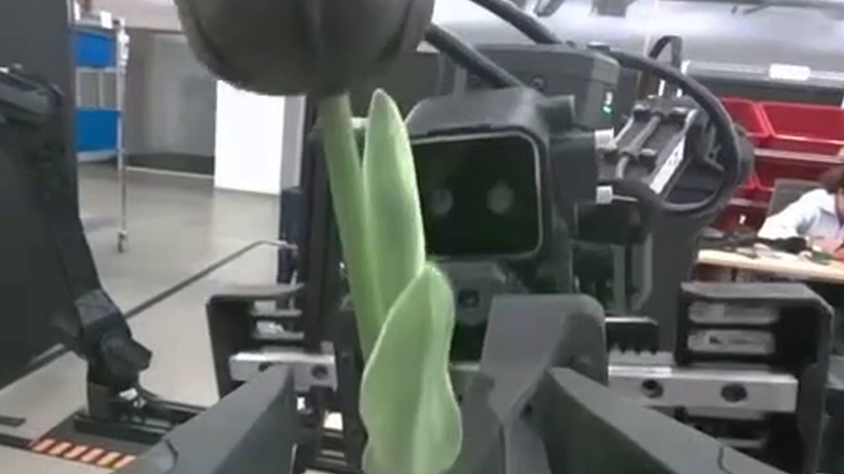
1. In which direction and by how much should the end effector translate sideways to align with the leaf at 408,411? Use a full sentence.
I need to move sideways to line up with the leaf at 408,411, and the move is 3 millimeters to the left.
